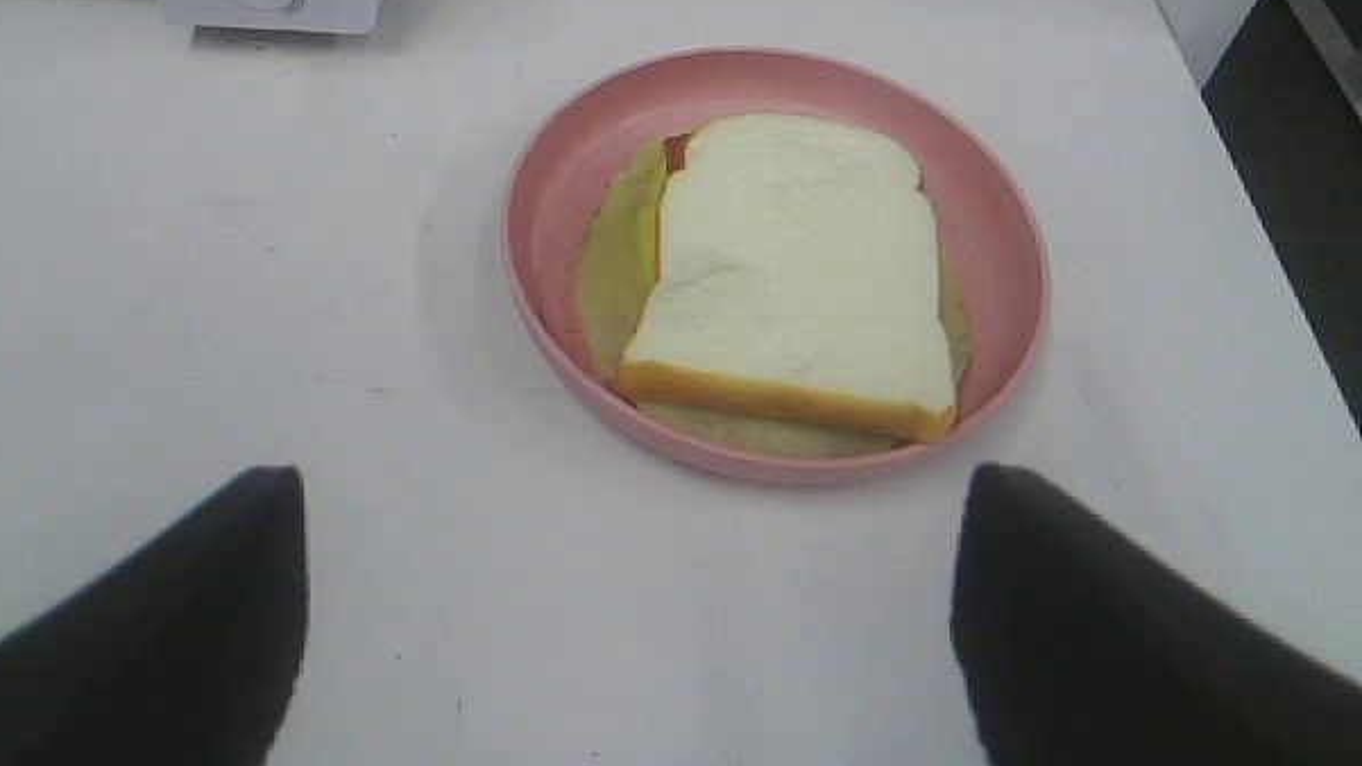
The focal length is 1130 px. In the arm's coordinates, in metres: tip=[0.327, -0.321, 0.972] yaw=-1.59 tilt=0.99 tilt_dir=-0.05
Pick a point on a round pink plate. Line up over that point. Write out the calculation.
Round pink plate: at (551, 186)
Where the gripper would land: below the image
Gap right in the image ≈ -0.014 m
Gap up in the image ≈ 0.246 m
Image right, in the arm's axes = (cos(yaw), sin(yaw)) = (cos(-1.59), sin(-1.59)) = (-0.019, -1.000)
Image up, in the arm's axes = (-sin(yaw), cos(yaw)) = (1.000, -0.019)
Move = gap right × image right + gap up × image up = -0.014 × (-0.019, -1.000) + 0.246 × (1.000, -0.019) = (0.246, 0.009) m
Target = tip + move = (0.327, -0.321) + (0.246, 0.009) = (0.573, -0.312) m
Length of the move = √(0.246² + 0.009²) = 0.246 m
Lined up before moving (within 0.02 m)? 0.246 ≥ 0.02, so no
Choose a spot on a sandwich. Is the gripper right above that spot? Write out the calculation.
Sandwich: at (794, 275)
Where the gripper would land: below the image
Gap right in the image ≈ 0.073 m
Gap up in the image ≈ 0.177 m
Image right, in the arm's axes = (cos(yaw), sin(yaw)) = (cos(-1.59), sin(-1.59)) = (-0.019, -1.000)
Image up, in the arm's axes = (-sin(yaw), cos(yaw)) = (1.000, -0.019)
Move = gap right × image right + gap up × image up = 0.073 × (-0.019, -1.000) + 0.177 × (1.000, -0.019) = (0.176, -0.076) m
Target = tip + move = (0.327, -0.321) + (0.176, -0.076) = (0.503, -0.397) m
Length of the move = √(0.176² + (-0.076)²) = 0.192 m
Lined up (within 0.02 m)? 0.192 ≥ 0.02, so no
